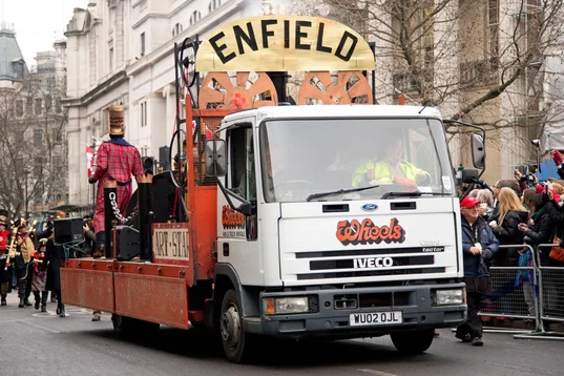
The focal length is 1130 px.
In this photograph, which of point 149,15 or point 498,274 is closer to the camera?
point 498,274

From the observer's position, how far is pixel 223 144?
1121 centimetres

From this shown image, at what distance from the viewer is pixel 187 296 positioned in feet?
41.0

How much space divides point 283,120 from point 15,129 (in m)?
62.3

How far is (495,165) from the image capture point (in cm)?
3630

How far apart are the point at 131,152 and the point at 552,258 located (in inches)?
244

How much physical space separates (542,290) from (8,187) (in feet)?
204

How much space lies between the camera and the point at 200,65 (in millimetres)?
12886

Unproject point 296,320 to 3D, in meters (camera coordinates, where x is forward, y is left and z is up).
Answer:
(10.85, -0.14, -1.27)

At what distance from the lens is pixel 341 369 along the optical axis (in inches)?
440

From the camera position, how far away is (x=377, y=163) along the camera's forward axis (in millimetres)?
11345

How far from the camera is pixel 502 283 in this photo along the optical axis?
1537cm

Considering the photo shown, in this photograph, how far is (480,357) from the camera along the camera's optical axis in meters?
12.1

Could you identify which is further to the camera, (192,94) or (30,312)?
(30,312)

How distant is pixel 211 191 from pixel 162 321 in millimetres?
1836

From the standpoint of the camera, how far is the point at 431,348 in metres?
13.2

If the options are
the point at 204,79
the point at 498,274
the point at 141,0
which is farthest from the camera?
the point at 141,0

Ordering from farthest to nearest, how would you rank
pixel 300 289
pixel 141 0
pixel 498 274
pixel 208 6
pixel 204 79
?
pixel 141 0 → pixel 208 6 → pixel 498 274 → pixel 204 79 → pixel 300 289

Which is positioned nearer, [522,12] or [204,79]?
[204,79]

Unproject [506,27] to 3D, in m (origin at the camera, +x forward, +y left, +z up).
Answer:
(29.88, -5.92, 4.22)

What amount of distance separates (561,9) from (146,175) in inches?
588

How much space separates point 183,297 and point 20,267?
1707 cm

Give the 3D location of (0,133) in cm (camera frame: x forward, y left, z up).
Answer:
(7061, 1754, 337)
